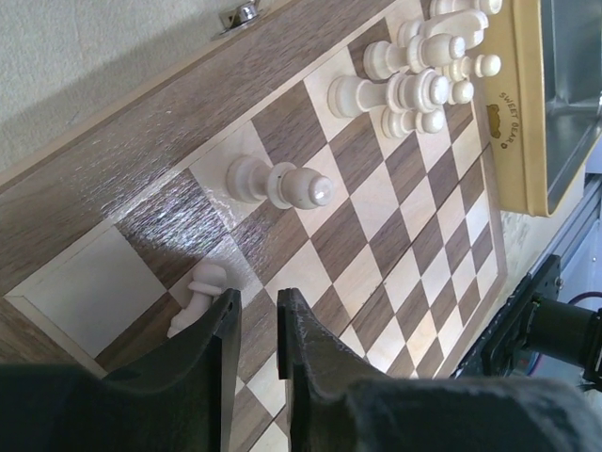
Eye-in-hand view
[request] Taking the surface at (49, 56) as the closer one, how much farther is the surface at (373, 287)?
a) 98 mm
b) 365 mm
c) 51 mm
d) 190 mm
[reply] a) 98 mm
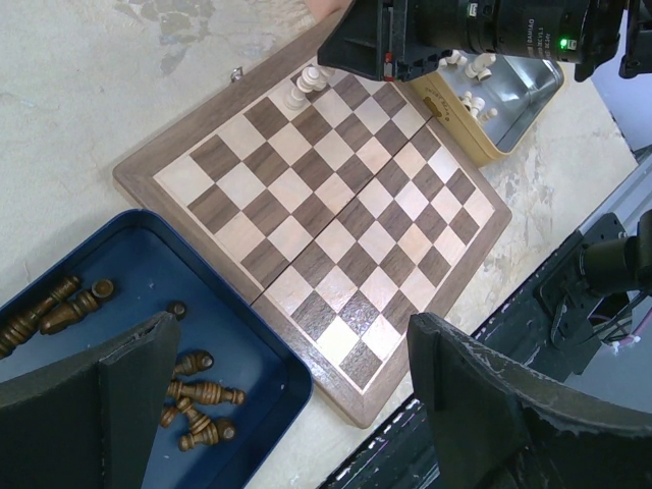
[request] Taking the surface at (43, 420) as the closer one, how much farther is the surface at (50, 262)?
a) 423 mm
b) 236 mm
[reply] b) 236 mm
